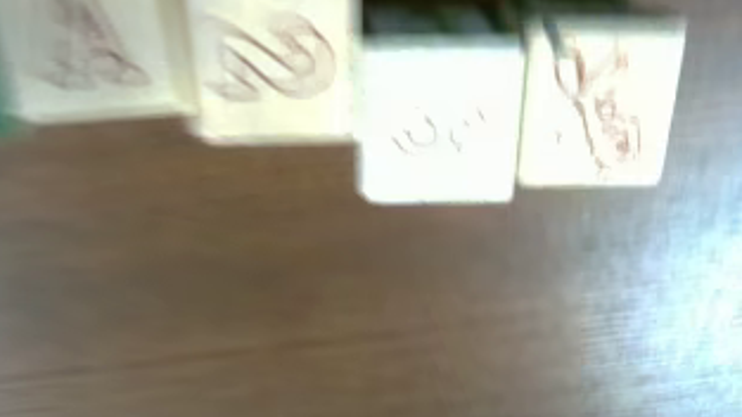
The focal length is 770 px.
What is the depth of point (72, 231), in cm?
18.3
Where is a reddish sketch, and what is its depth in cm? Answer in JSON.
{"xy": [299, 62], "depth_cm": 14.1}
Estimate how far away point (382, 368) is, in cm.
20.9
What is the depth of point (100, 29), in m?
0.134
